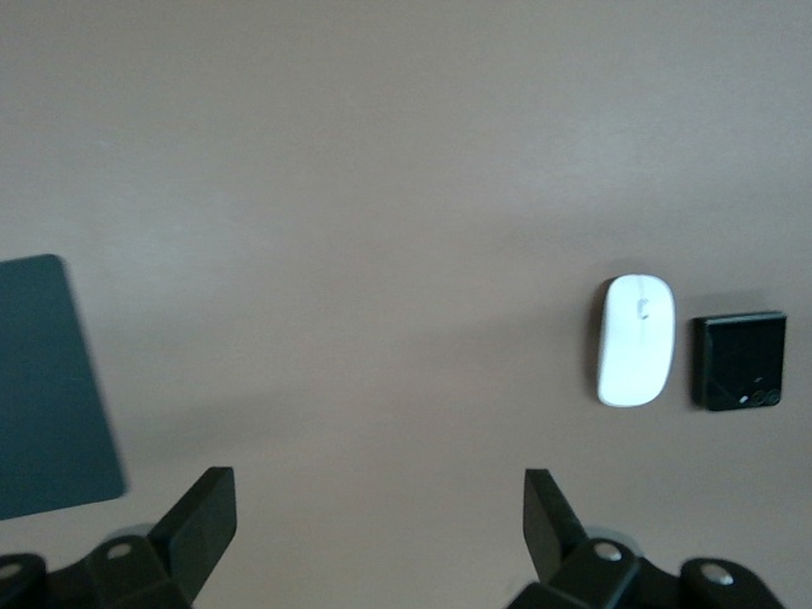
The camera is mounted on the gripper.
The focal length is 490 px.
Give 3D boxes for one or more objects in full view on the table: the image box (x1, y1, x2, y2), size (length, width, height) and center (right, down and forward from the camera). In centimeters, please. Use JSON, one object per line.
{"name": "white computer mouse", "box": [598, 275, 675, 407], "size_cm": [10.8, 6.0, 2.4], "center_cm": [18.8, 3.1, 40.8]}

